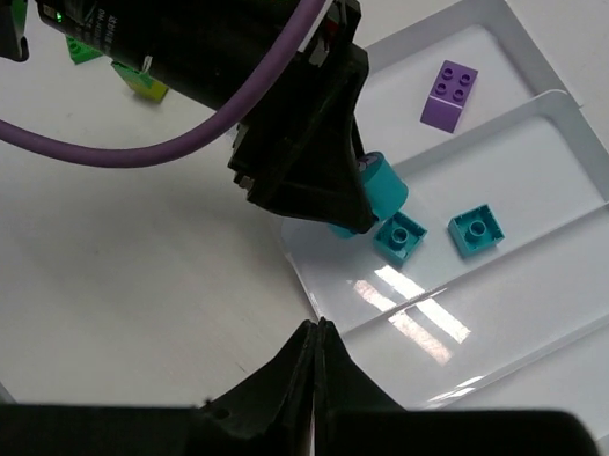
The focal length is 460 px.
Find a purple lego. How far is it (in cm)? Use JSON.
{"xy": [454, 83], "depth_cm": 39.4}
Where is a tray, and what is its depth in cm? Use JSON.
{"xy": [572, 317], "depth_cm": 36.5}
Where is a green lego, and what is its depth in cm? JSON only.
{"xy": [80, 53], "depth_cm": 43.8}
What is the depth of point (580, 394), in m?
0.353
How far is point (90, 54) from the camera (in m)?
0.442
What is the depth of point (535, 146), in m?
0.395
